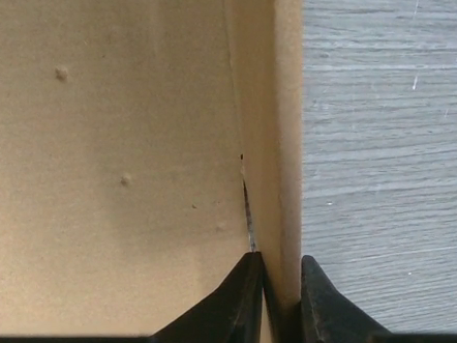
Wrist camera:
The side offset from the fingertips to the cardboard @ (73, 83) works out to 6cm to the left.
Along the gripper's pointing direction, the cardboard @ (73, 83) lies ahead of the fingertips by 3cm.
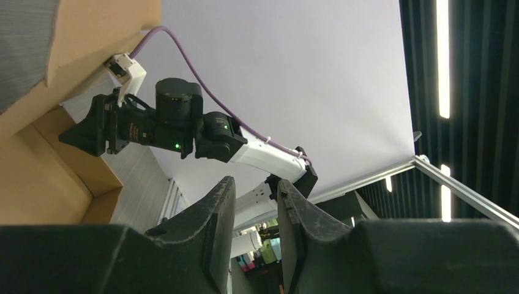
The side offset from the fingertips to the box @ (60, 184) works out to 33cm to the left.
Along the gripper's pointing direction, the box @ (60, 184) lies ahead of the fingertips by 16cm.
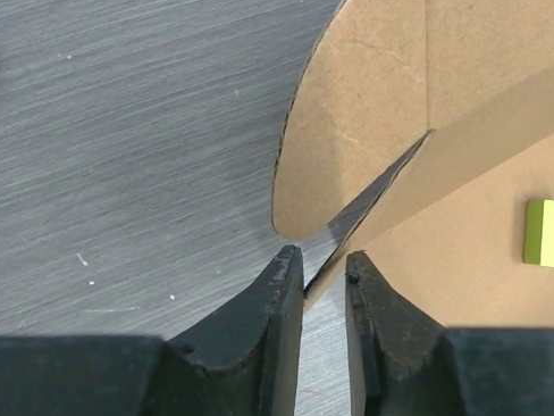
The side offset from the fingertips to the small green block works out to 17cm to the right.
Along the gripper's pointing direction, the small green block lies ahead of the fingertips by 15cm.
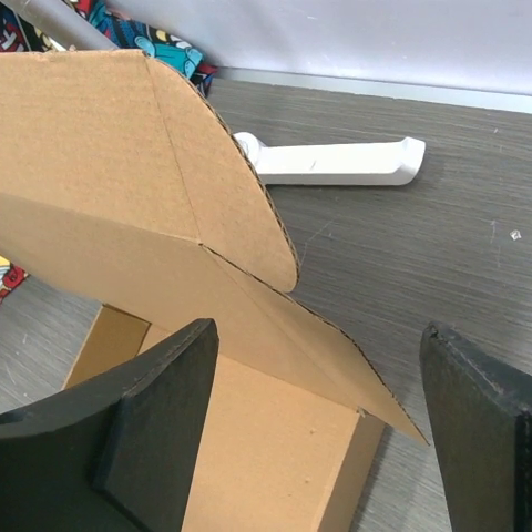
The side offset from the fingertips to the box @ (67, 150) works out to 9cm to the left.
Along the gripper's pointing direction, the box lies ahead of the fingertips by 6cm.
